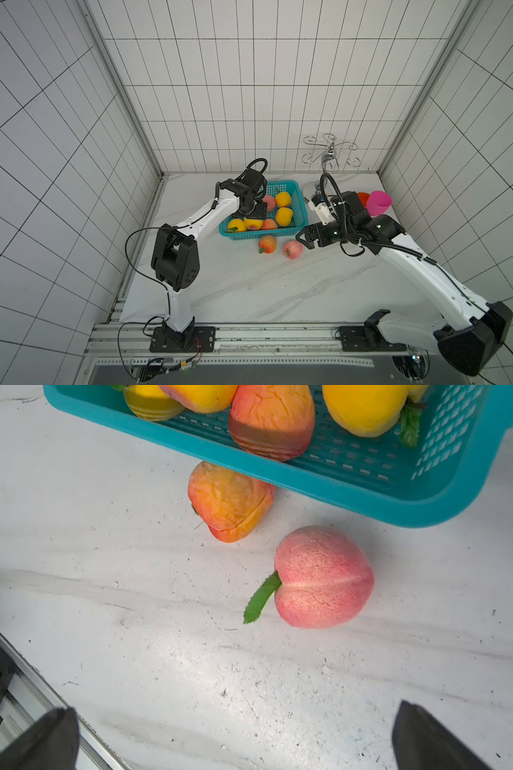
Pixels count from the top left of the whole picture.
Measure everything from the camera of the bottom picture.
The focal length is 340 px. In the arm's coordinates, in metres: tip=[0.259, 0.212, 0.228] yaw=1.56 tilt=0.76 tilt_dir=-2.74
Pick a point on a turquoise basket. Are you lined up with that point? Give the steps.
Turquoise basket: at (417, 507)
Spot straight below the gripper: (324, 653)
Error right in the picture ≈ 0.065 m
Error up in the picture ≈ 0.082 m
Picture right, in the arm's axes = (cos(yaw), sin(yaw)) = (cos(1.56), sin(1.56)) = (0.011, 1.000)
Picture up, in the arm's axes = (-sin(yaw), cos(yaw)) = (-1.000, 0.011)
Move = error right × picture right + error up × picture up = 0.065 × (0.011, 1.000) + 0.082 × (-1.000, 0.011) = (-0.081, 0.066) m
Target = tip + move = (0.259, 0.212) + (-0.081, 0.066) = (0.178, 0.278) m
Length of the move = √((-0.081)² + 0.066²) = 0.104 m
Lined up (within 0.02 m)? 0.104 ≥ 0.02, so no
